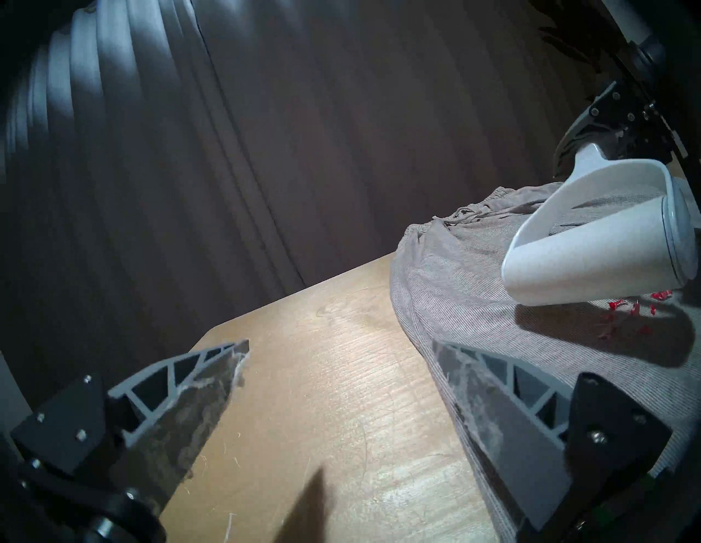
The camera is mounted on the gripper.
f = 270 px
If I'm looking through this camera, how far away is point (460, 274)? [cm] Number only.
28.7
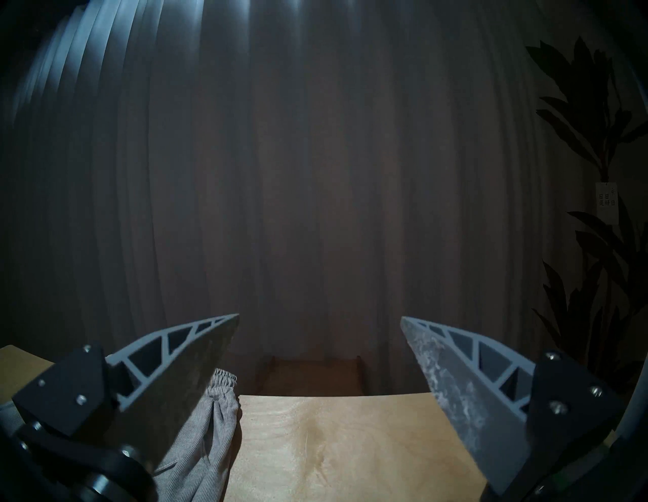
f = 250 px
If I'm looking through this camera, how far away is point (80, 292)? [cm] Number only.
102.0
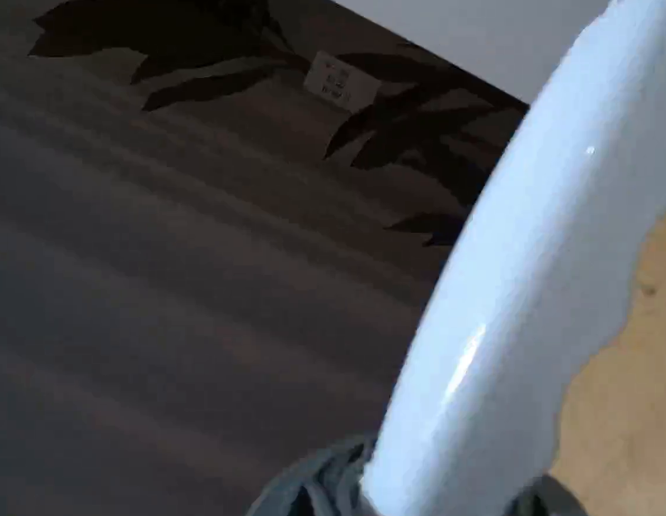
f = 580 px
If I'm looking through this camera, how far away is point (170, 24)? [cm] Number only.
99.8
